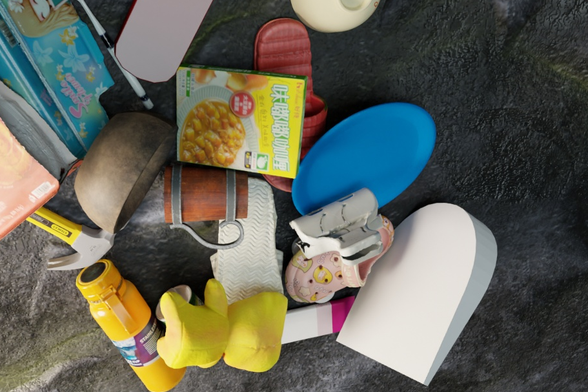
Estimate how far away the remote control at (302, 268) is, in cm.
95.8
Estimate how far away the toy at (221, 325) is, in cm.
85.7
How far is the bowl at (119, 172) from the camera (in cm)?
75.0
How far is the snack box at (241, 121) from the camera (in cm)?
77.3
